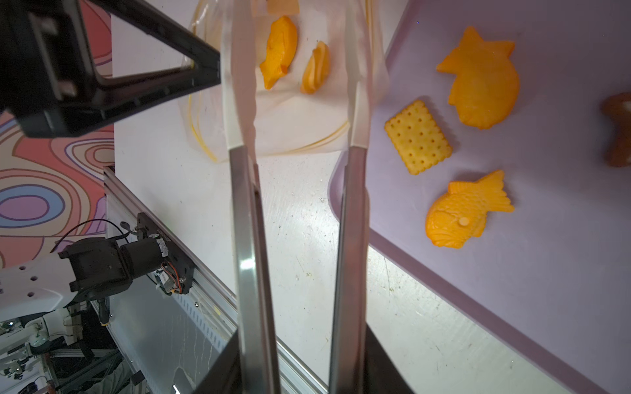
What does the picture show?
A gripper's view of a white table with fish-shaped and square crackers on a light purple surface, more orange pieces in a pale container, and a robot arm in the background.
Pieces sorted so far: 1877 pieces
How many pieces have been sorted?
1877 pieces
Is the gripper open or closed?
The gripper is open, with a gap between its two fingers.
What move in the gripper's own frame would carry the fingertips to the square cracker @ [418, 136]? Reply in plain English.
To get to the square cracker @ [418, 136]: 3.5 in right, 1.9 in up and 4.6 in forward.
